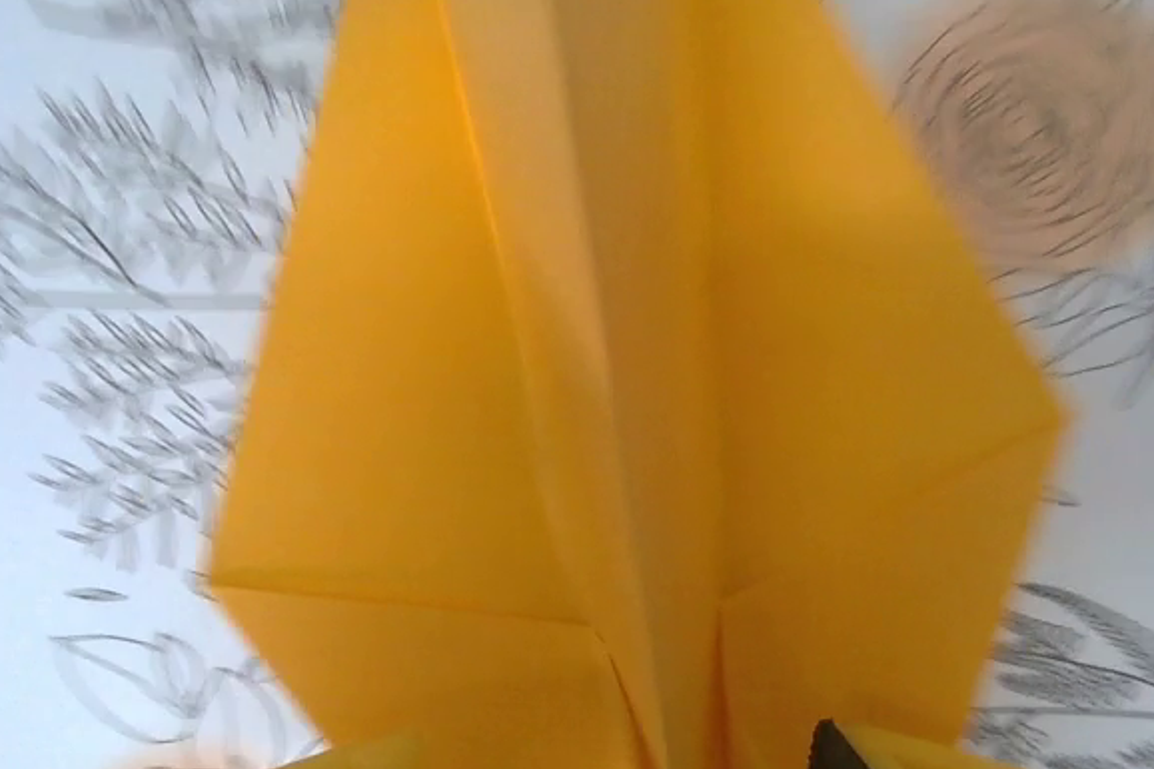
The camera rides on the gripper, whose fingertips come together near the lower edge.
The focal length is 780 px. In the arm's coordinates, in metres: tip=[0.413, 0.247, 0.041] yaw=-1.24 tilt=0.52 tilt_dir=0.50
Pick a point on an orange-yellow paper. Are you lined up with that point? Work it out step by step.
Orange-yellow paper: pixel (647, 436)
Spot straight below the gripper: (633, 739)
Gap right in the picture ≈ 0.002 m
Gap up in the picture ≈ 0.040 m
Picture right, in the arm's axes = (cos(yaw), sin(yaw)) = (cos(-1.24), sin(-1.24)) = (0.325, -0.946)
Picture up, in the arm's axes = (-sin(yaw), cos(yaw)) = (0.946, 0.325)
Move = gap right × picture right + gap up × picture up = 0.002 × (0.325, -0.946) + 0.040 × (0.946, 0.325) = (0.038, 0.011) m
Target = tip + move = (0.413, 0.247) + (0.038, 0.011) = (0.451, 0.258) m
Distance to move = √(0.038² + 0.011²) = 0.040 m
Lined up (within 0.02 m)? 0.040 ≥ 0.02, so no
